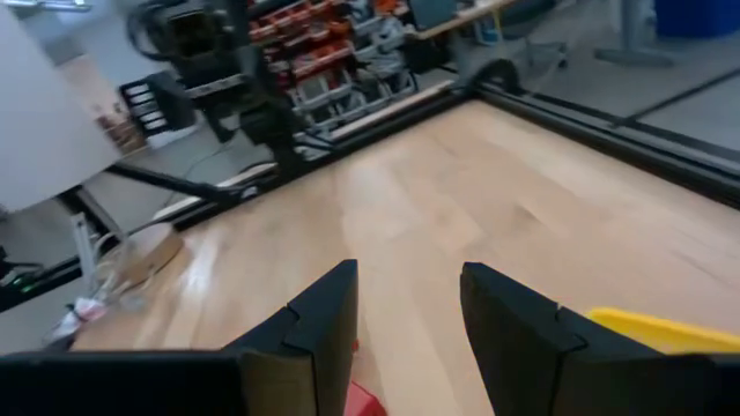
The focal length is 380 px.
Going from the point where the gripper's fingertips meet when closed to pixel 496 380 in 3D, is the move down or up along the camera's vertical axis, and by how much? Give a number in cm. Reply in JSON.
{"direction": "down", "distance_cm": 1.9}

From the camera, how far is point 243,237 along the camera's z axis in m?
0.589

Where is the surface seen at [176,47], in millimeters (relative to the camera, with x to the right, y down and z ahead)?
(-213, -176, 404)

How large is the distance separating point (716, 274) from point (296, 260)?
0.394 meters

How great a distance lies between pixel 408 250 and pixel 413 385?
157mm

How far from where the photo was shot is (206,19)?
40.6 cm

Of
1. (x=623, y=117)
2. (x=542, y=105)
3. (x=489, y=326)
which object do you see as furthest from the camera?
(x=623, y=117)

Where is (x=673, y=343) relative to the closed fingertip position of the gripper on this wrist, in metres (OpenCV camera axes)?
(0.133, 0.045, 0.066)

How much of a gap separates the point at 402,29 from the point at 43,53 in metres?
2.027

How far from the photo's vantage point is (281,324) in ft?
0.217

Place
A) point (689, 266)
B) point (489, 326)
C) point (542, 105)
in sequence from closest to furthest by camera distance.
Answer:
1. point (489, 326)
2. point (689, 266)
3. point (542, 105)

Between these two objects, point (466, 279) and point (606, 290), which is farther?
point (606, 290)

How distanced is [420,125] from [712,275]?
1.685 ft

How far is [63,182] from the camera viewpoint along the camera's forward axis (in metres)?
0.502

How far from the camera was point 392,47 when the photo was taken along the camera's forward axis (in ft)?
7.345

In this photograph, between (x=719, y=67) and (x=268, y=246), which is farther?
(x=719, y=67)

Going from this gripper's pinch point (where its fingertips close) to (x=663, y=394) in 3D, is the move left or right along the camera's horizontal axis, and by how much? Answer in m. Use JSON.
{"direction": "right", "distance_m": 0.021}

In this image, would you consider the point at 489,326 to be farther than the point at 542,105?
No

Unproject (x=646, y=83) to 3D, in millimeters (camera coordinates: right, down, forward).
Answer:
(1732, -792, 2326)

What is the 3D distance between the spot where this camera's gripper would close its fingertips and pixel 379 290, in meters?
0.264

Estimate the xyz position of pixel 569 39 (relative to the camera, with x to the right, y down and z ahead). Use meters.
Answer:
(1.800, -1.545, 3.369)

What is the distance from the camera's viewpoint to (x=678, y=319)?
23.5 centimetres

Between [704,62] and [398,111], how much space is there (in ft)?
8.525

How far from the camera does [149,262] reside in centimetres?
59.3

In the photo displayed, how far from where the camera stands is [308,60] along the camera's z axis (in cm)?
228.3

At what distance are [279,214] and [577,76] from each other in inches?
117.64

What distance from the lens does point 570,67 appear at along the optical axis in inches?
119.94
